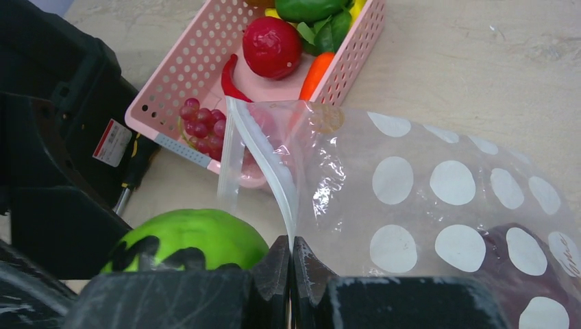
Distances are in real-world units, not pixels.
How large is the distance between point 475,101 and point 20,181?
0.39 metres

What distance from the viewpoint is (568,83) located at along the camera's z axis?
0.30 metres

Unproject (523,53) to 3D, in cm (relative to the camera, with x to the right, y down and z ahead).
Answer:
(25.1, -12.6, 32.4)

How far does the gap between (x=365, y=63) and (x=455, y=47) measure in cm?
10.6

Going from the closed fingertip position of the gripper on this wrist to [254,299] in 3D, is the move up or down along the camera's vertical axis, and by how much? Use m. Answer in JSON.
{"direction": "up", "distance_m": 0.018}

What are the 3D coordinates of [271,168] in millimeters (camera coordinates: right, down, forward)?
(-11, 0, 141)

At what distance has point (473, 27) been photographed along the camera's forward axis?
1.158 feet

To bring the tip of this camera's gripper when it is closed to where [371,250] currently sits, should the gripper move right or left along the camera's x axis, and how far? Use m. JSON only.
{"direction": "right", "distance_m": 0.059}

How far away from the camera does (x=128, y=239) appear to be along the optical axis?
0.13 metres

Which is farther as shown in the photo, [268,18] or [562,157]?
[268,18]

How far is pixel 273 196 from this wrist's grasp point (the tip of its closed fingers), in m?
0.20

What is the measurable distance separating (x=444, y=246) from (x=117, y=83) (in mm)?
404

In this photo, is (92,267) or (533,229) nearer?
(92,267)

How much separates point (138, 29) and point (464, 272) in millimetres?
627

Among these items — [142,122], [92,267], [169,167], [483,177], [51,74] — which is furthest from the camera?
[169,167]

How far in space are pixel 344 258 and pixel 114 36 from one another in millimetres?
603

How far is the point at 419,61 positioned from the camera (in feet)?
1.17

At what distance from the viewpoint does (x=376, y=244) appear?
222 mm

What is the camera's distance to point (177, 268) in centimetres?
11.4

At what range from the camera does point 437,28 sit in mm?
367

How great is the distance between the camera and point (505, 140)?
0.29 meters

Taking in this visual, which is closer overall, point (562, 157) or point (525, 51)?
point (562, 157)

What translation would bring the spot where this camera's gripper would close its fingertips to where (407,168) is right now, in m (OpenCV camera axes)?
(0.088, -0.035, 0.081)

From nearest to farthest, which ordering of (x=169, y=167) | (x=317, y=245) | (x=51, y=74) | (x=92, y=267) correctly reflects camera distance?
(x=92, y=267), (x=317, y=245), (x=51, y=74), (x=169, y=167)

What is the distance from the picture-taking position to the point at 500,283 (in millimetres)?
204

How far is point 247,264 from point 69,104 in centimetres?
31.6

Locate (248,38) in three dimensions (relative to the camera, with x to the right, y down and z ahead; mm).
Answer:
(-59, -160, 367)
